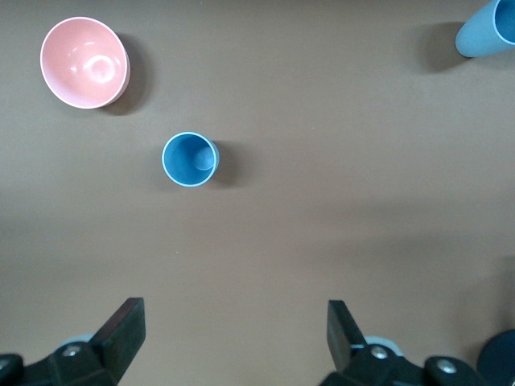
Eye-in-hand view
1. How far do I need to slide sideways to line up with the cup near (x=190, y=158)? A rough figure will do.
left: 11 centimeters
2. Quick check: fingertips to the cup near (x=190, y=158), along the approach axis, how far? A rough figure will do.
40 centimeters
